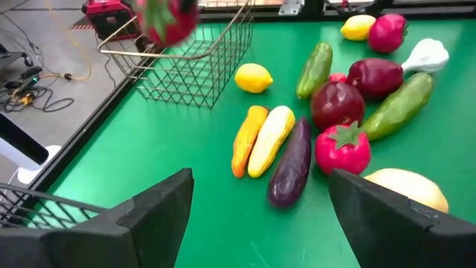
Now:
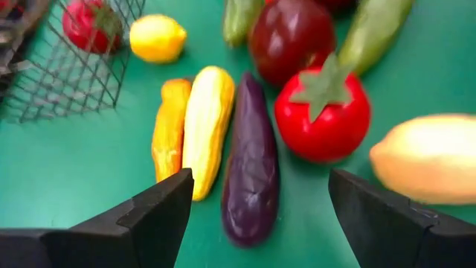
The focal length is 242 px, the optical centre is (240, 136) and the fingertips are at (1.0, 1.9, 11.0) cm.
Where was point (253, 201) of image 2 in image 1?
[290, 182]
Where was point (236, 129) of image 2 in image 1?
[290, 144]
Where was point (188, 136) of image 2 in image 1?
[259, 139]
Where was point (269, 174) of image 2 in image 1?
[303, 172]
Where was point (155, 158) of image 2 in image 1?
[235, 145]
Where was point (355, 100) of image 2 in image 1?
[361, 147]
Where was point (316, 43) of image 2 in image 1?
[351, 113]
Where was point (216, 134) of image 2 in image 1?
[277, 143]
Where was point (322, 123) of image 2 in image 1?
[340, 152]
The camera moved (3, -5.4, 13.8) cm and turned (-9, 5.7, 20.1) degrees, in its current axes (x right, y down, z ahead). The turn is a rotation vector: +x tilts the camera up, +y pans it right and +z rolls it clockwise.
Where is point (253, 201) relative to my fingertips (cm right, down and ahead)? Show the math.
In image 1: (290, 182)
Lens distortion: small
Without the rotation = (290, 182) rotated by (9, -5.7, -20.1) degrees = (271, 129)
Shift in y = 129 - 201 = -72 px
Pixels from centre = 129 - 136 = -7 px
Depth = (focal length * move down - pixels from centre * move ahead) / shift = (242 * (-5.4) - (-7) * 13.8) / (-72) = (-1306.8 - (-96.6)) / (-72) = -1210.2 / (-72) = 16.8 cm
Right of the camera = (x - centre x) * depth / focal length = (253 - 240) * 16.8 / 242 = 0.9 cm
Down from the camera = (y - centre y) * depth / focal length = (201 - 136) * 16.8 / 242 = 4.5 cm
From the fingertips = (right, down, depth) - fingertips = (0.9, 4.5, 16.8) - (1.0, 1.9, 11.0) = (-0.1, 2.6, 5.8) cm
Between the fingers? no
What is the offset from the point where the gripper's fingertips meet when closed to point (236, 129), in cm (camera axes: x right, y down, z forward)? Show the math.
In image 1: (290, 144)
Lens distortion: small
Without the rotation = (290, 144) rotated by (9, -5.7, -20.1) degrees = (259, 93)
Shift in y = 93 - 129 = -36 px
Pixels from centre = 93 - 136 = -43 px
Depth = (focal length * move down - pixels from centre * move ahead) / shift = (242 * (-5.4) - (-43) * 13.8) / (-36) = (-1306.8 - (-593.4)) / (-36) = -713.4 / (-36) = 19.8 cm
Right of the camera = (x - centre x) * depth / focal length = (236 - 240) * 19.8 / 242 = -0.3 cm
Down from the camera = (y - centre y) * depth / focal length = (129 - 136) * 19.8 / 242 = -0.6 cm
From the fingertips = (right, down, depth) - fingertips = (-0.3, -0.6, 19.8) - (1.0, 1.9, 11.0) = (-1.3, -2.5, 8.8) cm
Between the fingers? no
